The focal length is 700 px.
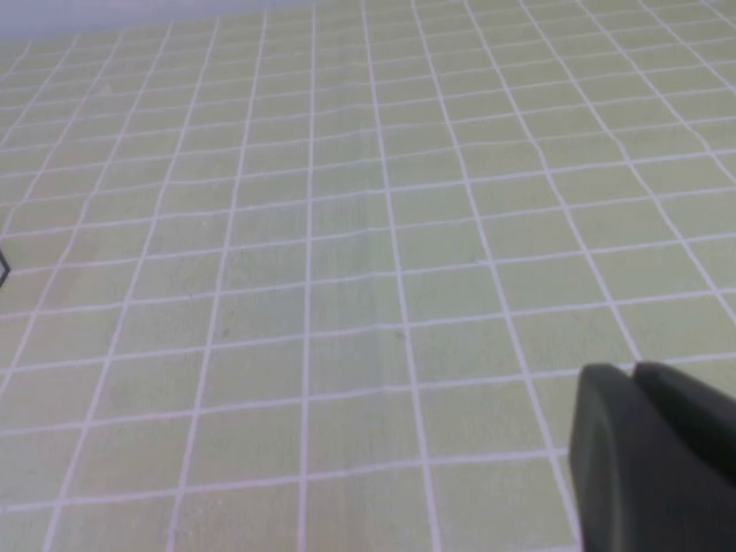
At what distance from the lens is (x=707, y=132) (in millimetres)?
432

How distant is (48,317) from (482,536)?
0.25m

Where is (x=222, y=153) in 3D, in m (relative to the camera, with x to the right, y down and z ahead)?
(-0.098, -0.094, 0.478)

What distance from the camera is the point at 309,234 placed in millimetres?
400

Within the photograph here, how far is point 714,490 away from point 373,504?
202mm

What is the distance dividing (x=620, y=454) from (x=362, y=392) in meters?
0.22

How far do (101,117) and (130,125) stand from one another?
0.03m

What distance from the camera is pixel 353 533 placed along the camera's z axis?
259 millimetres

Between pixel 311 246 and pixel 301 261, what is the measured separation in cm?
1.3

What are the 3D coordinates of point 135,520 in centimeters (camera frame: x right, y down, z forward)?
(-8.9, 8.9, 27.3)

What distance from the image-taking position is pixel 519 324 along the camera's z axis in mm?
328

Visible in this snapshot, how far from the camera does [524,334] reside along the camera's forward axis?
12.73 inches

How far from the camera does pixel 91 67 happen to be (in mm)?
628

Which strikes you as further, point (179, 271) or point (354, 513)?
point (179, 271)

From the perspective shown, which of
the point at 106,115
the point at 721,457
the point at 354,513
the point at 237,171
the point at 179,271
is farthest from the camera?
the point at 106,115

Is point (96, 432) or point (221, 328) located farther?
point (221, 328)

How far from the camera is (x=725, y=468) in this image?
0.08m

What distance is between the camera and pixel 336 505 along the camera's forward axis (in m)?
0.27

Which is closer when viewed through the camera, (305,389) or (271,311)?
(305,389)

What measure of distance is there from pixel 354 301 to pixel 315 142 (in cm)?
16.6

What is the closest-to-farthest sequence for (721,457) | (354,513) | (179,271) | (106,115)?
1. (721,457)
2. (354,513)
3. (179,271)
4. (106,115)

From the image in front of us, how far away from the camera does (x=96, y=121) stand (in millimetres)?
539

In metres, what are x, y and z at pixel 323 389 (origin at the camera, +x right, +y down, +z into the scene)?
(-0.019, 0.044, 0.312)
